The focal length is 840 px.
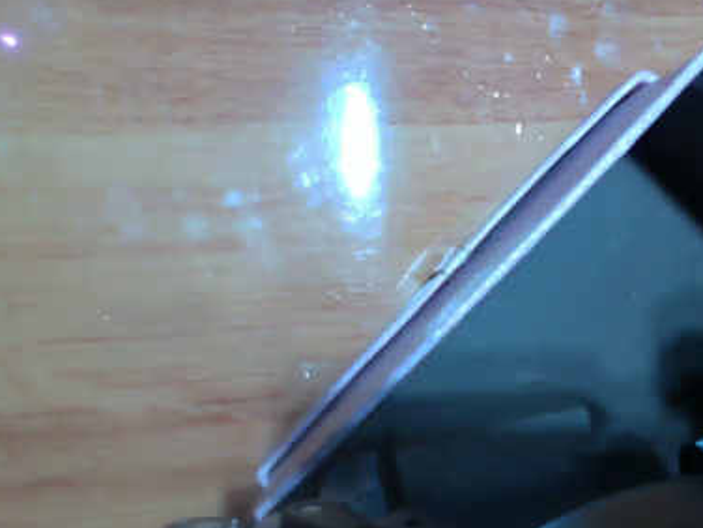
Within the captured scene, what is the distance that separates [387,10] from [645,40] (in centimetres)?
8.1

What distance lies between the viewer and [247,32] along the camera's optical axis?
0.855 feet

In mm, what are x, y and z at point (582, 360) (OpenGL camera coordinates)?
(71, -29, -257)

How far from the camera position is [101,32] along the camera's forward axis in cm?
26.0

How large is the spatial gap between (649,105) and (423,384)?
0.108 m

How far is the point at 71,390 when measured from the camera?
0.257 metres

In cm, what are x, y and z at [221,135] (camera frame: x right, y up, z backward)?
(-3.9, 3.9, -26.0)

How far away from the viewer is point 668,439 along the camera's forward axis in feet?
0.844

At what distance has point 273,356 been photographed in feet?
0.848

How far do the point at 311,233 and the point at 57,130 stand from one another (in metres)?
0.082

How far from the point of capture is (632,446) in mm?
257

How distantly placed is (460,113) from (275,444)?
116 mm

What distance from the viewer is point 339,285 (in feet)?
0.851

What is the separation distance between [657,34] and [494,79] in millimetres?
53

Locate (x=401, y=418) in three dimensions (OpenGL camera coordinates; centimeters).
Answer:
(1.5, -4.7, -25.4)

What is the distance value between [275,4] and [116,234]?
8.5 centimetres

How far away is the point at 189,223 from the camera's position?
10.19 inches

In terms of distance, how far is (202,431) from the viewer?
257 mm
